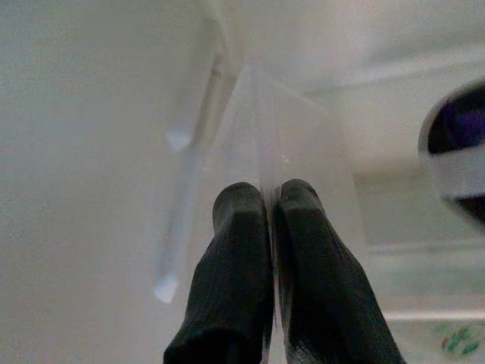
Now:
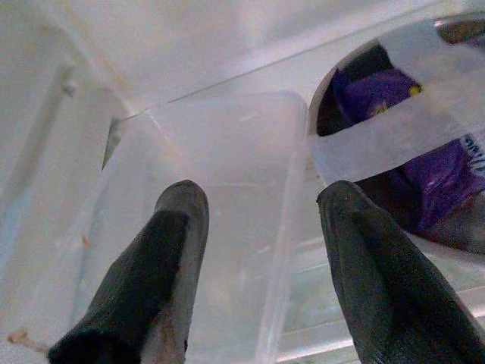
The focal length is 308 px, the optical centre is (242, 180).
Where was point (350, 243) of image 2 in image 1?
on the gripper
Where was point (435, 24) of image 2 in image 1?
out of view
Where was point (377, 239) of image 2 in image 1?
on the gripper
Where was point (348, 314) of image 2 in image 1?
on the gripper
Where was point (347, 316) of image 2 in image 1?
on the gripper
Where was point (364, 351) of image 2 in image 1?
on the gripper
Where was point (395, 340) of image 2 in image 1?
on the gripper
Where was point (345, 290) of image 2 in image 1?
on the gripper
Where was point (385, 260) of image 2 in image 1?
on the gripper
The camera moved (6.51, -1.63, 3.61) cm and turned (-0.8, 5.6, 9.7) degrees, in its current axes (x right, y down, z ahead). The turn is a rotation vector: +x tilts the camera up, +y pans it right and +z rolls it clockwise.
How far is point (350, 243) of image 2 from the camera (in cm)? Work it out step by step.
Match in image 1: it moves with the camera, so can't triangulate
Depth by eye ≈ 7.4 cm
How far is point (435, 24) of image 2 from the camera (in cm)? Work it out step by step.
Match in image 1: out of view, so can't triangulate
Depth by eye ≈ 20.4 cm
